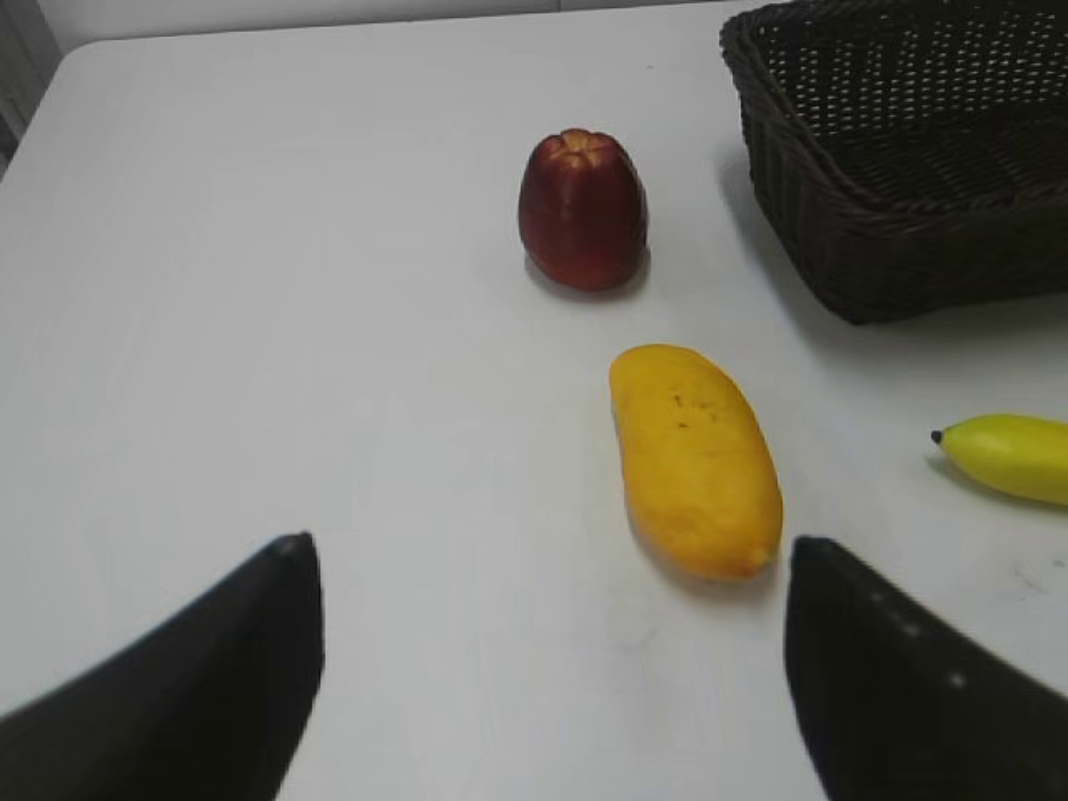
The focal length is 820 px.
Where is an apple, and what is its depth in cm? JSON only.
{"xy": [583, 214], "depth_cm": 44.7}
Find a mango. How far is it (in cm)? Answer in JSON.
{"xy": [695, 459], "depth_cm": 34.0}
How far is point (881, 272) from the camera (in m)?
0.419
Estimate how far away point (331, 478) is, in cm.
40.1
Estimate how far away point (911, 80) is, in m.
0.540
